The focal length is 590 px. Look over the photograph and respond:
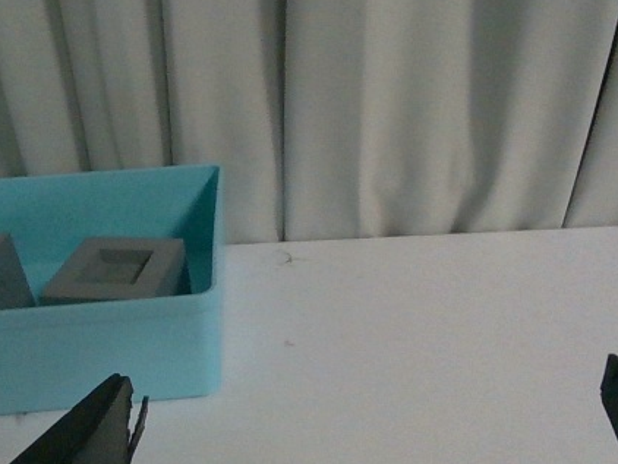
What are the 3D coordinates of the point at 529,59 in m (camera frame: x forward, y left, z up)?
(0.547, -0.204, 0.160)

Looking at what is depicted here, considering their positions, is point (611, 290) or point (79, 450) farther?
point (611, 290)

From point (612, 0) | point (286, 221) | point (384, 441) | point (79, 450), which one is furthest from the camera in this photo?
point (286, 221)

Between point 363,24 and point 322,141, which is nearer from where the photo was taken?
point 363,24

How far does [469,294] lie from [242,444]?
26.9 cm

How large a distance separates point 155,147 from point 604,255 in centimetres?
48.0

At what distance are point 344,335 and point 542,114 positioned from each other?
11.64 inches

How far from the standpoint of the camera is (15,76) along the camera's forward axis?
1.717ft

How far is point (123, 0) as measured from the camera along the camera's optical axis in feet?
1.62

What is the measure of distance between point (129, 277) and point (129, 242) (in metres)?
0.04

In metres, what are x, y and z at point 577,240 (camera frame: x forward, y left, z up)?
(0.647, -0.296, -0.010)

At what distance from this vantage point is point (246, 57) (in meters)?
0.55

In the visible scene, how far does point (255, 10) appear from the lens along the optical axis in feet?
1.72

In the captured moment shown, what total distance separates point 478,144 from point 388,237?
140 mm

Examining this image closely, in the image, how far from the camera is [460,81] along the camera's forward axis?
57.0 cm

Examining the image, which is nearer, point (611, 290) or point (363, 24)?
point (363, 24)

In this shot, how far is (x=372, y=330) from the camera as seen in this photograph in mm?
522

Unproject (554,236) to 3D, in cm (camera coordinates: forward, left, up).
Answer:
(65.5, -27.4, -0.5)

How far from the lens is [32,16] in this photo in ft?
1.66

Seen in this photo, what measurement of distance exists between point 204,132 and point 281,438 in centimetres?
30.8

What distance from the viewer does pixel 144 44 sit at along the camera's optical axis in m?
0.52

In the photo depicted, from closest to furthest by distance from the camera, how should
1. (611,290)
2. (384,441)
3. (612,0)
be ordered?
(384,441) < (612,0) < (611,290)

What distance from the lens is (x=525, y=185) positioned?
63.9 cm
